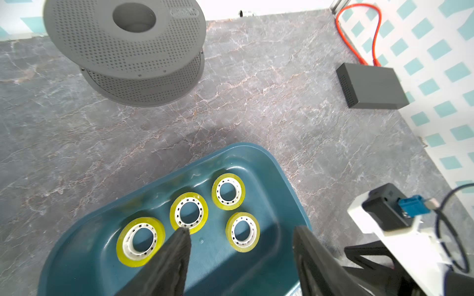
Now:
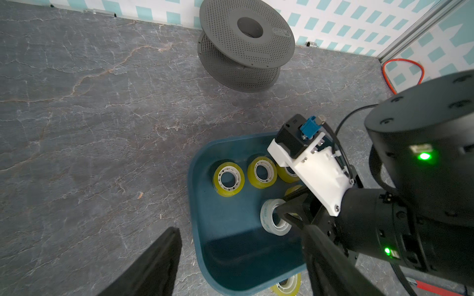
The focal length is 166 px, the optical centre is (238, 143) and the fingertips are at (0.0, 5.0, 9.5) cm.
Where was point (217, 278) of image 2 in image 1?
out of view
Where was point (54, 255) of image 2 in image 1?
out of view
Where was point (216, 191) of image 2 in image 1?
[124, 264]
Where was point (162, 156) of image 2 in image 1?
[42, 238]
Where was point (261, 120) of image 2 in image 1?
[185, 138]
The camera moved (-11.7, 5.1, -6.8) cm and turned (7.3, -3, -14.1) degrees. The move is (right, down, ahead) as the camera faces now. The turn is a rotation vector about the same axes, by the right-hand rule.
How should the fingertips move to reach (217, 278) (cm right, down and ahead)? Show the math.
Same point in image 1: out of view, so can't triangulate
Depth ≈ 17.6 cm
Right of the camera ≈ -2.2 cm
Down from the camera ≈ 13.5 cm
From the fingertips = (right, down, depth) - fingertips = (-2.2, 13.5, 17.6) - (0.0, 5.0, 9.5) = (-2.2, 8.5, 8.1) cm
Between the fingers? no
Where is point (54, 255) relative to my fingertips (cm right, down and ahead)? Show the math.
Same point in image 1: out of view, so can't triangulate
Depth ≈ 18.7 cm
Right of the camera ≈ -20.8 cm
Down from the camera ≈ 11.9 cm
From the fingertips = (right, down, depth) - fingertips = (-20.8, 11.9, 18.7) - (0.0, 5.0, 9.5) = (-20.8, 6.9, 9.2) cm
Between the fingers? no
